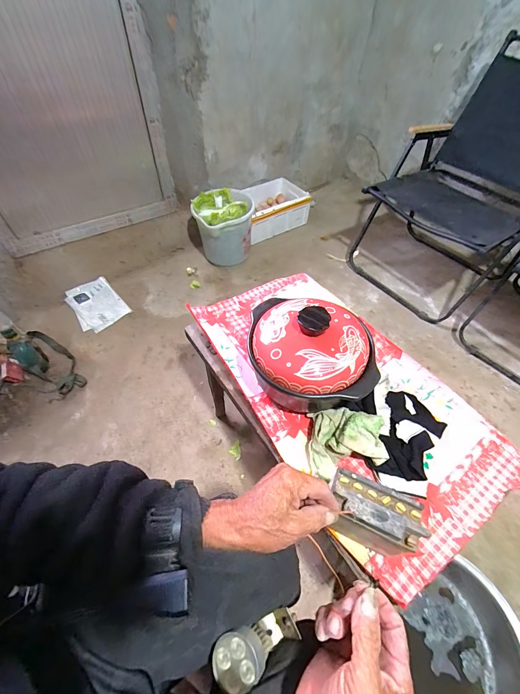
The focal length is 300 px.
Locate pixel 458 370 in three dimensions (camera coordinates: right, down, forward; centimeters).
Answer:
(71.5, 8.6, 106.8)

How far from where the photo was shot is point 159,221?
55.70 inches

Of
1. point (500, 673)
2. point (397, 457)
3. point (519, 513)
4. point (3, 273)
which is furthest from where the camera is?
point (3, 273)

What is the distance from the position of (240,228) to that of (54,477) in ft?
3.716

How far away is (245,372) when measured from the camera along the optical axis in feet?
2.181

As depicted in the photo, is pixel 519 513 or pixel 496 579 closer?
pixel 496 579

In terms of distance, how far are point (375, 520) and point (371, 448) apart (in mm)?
147

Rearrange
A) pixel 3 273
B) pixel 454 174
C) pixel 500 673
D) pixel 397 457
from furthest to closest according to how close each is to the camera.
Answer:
pixel 454 174, pixel 3 273, pixel 500 673, pixel 397 457

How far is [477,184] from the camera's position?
1.340m

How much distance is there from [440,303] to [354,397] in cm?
100.8

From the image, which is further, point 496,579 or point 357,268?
point 357,268

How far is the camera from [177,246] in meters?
1.421

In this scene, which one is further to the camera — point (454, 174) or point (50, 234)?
point (454, 174)

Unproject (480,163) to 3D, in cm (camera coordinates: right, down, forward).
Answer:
(96.3, -80.1, 129.5)

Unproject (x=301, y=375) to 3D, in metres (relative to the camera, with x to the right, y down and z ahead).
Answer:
(0.073, 0.050, 0.514)

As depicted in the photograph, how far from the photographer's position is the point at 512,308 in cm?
125.4

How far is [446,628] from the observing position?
61.6 centimetres

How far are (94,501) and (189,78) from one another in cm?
154.4

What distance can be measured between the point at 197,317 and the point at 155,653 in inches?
23.12

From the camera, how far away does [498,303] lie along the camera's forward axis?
127.1cm

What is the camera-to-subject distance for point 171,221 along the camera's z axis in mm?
1435

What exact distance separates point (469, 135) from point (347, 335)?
53.86 inches

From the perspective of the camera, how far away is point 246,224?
1.228 meters
